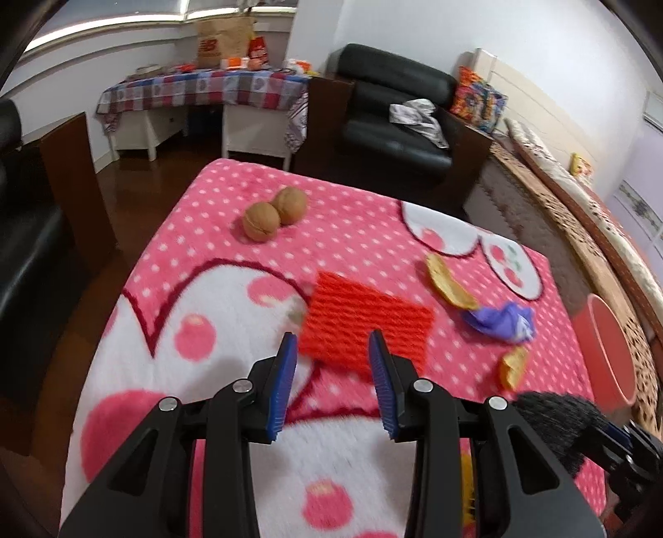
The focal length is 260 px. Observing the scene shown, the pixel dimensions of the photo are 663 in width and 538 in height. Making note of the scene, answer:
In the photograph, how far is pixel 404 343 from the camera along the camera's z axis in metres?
0.161

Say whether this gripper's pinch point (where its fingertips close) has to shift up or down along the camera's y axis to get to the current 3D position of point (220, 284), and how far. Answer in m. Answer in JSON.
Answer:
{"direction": "up", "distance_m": 0.026}

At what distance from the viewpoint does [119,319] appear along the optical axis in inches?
5.12

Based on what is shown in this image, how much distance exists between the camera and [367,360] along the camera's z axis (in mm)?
151

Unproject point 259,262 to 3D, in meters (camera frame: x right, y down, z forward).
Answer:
(-0.059, -0.008, 0.201)

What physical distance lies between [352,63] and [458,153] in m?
0.844

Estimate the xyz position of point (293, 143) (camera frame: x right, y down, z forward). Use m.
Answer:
(-0.180, -0.593, 1.057)

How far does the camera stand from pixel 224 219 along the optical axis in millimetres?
218

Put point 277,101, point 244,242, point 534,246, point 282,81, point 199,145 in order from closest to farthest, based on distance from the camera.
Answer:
point 244,242 < point 534,246 < point 282,81 < point 277,101 < point 199,145

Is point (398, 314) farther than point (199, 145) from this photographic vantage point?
No

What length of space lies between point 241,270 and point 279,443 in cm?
12.8

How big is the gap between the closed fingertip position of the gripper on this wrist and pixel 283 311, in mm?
60

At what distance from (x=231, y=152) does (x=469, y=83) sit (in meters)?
1.492

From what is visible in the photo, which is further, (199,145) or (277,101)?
(199,145)

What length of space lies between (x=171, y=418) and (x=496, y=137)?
1903mm

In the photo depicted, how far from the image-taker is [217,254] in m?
0.192

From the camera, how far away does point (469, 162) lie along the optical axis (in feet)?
3.392

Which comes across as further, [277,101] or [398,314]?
[277,101]

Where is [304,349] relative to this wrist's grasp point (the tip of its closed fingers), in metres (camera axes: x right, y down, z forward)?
(-0.017, 0.012, 0.020)

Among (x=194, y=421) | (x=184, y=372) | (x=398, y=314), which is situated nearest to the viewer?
(x=194, y=421)

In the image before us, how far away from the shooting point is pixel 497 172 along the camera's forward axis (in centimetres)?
95.2

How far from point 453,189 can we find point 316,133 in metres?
0.731

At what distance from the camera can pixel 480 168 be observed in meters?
1.043

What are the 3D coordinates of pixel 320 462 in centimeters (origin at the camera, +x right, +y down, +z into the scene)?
(-0.7, 10.8, 11.6)

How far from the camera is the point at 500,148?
3.531 ft

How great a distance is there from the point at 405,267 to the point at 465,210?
123.1cm

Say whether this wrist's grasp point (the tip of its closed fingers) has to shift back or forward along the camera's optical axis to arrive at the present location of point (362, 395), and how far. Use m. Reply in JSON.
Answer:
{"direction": "forward", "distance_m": 0.020}
